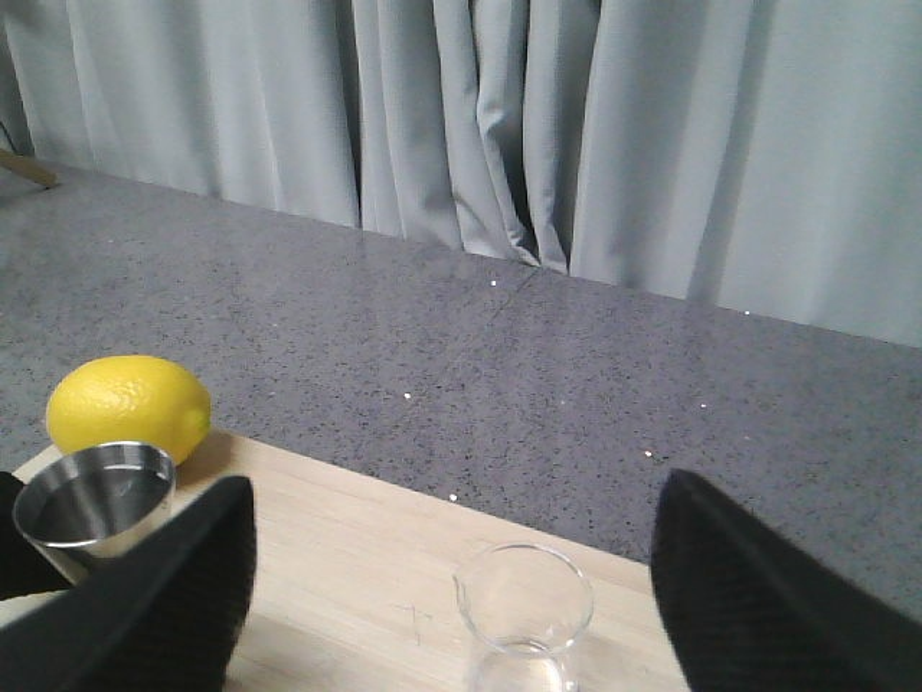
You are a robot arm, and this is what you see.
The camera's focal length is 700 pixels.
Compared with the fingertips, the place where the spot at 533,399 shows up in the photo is higher.
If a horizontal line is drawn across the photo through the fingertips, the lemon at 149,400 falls above it.
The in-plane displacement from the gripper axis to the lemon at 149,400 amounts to 15.6cm to the left and 8.6cm down.
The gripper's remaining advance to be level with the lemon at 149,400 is 22.4cm.
